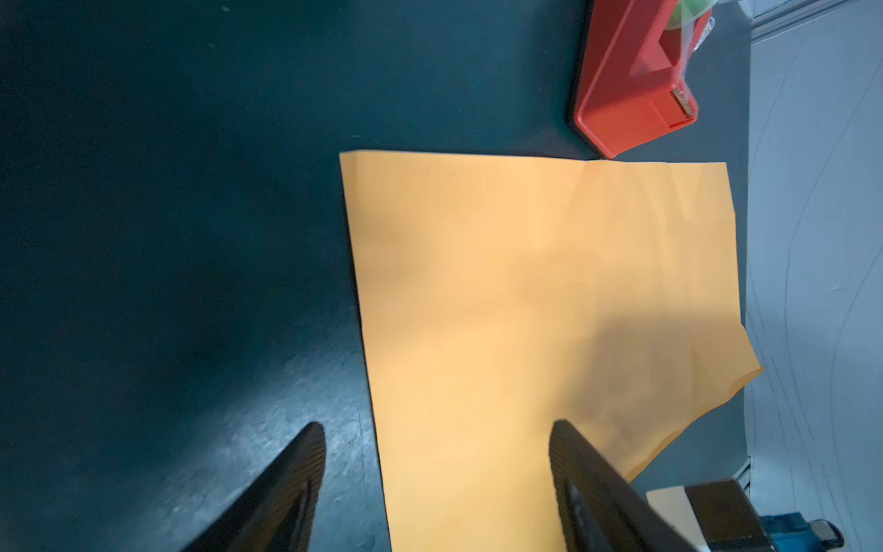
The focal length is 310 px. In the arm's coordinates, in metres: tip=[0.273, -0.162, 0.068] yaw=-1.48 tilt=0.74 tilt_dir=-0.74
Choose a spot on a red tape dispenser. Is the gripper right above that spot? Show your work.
Red tape dispenser: pixel (631, 82)
Where the gripper would land: (362, 385)
Offset right in the picture ≈ 0.164 m
Offset up in the picture ≈ 0.163 m
Picture right, in the arm's axes = (cos(yaw), sin(yaw)) = (cos(-1.48), sin(-1.48)) = (0.091, -0.996)
Picture up, in the arm's axes = (-sin(yaw), cos(yaw)) = (0.996, 0.091)
Move = offset right * picture right + offset up * picture up = 0.164 * (0.091, -0.996) + 0.163 * (0.996, 0.091) = (0.177, -0.149) m
Target = tip + move = (0.273, -0.162) + (0.177, -0.149) = (0.450, -0.311) m
Length of the move = sqrt(0.177^2 + (-0.149)^2) = 0.231 m
Lined up (within 0.02 m)? 0.231 >= 0.02, so no
